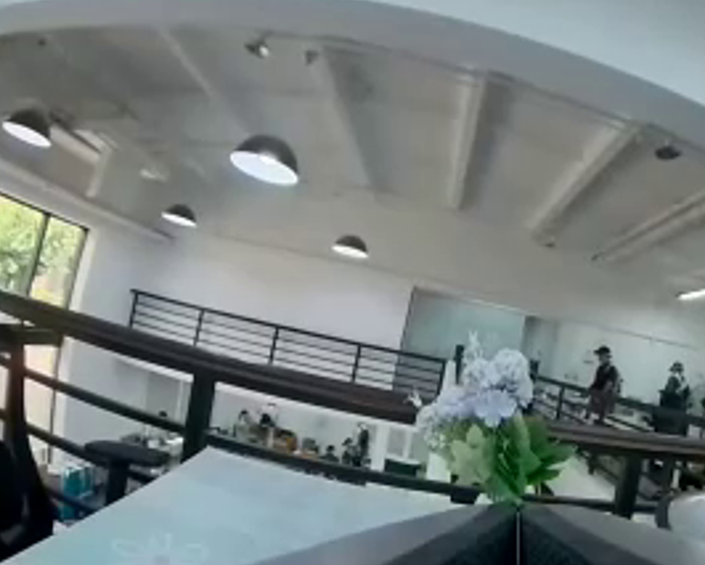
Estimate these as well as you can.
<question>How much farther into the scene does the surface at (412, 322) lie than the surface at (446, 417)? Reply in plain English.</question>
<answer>It's 5.75 metres farther away.</answer>
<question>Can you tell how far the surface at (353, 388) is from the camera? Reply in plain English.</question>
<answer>1.12 metres, roughly.</answer>
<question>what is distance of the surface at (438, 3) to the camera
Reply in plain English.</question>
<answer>Approximately 1.20 metres.</answer>
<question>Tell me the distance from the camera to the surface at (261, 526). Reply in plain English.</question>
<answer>The depth is 0.70 metres.</answer>
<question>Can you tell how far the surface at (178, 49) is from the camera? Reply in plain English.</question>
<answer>4.00 metres, roughly.</answer>
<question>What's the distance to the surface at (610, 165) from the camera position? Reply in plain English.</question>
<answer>Looks like 3.70 metres.</answer>
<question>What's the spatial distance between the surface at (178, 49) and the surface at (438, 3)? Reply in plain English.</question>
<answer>My estimate is 3.76 metres.</answer>
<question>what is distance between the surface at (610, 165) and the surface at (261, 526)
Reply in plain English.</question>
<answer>My estimate is 4.56 metres.</answer>
